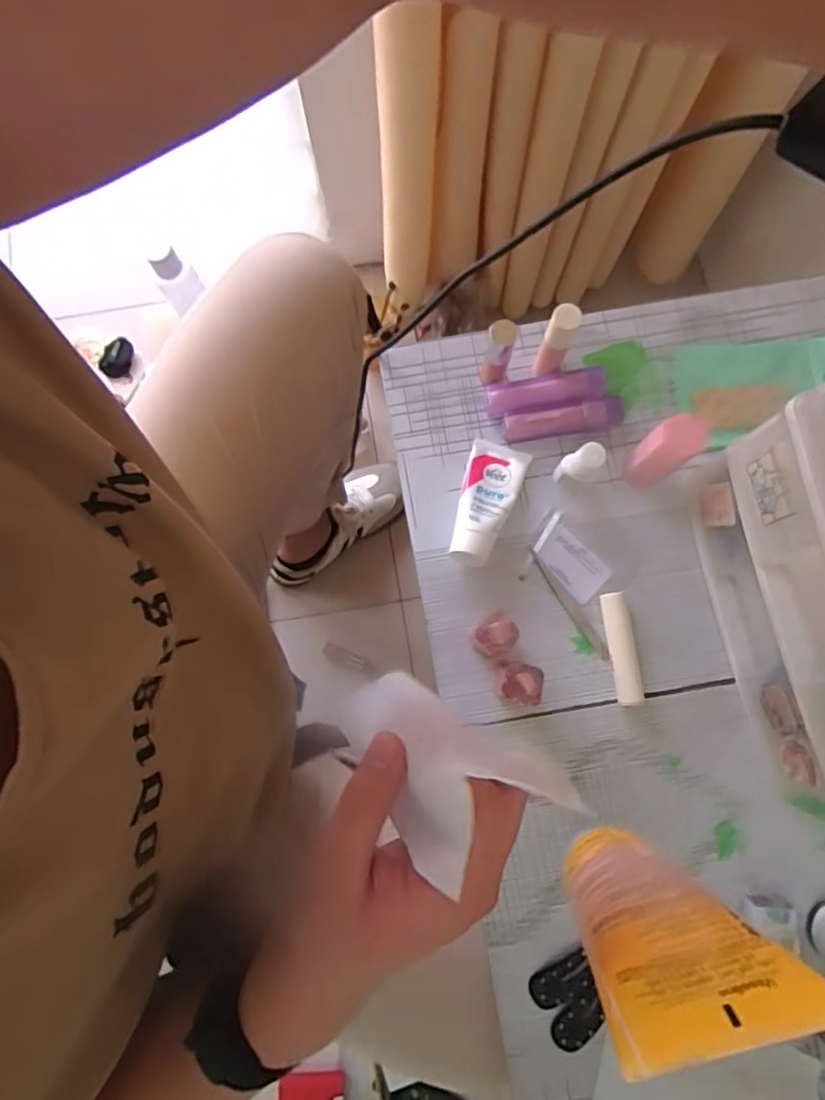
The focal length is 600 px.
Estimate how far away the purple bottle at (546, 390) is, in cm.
46.6
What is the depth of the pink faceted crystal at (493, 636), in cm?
41.4
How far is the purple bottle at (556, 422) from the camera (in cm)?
45.7
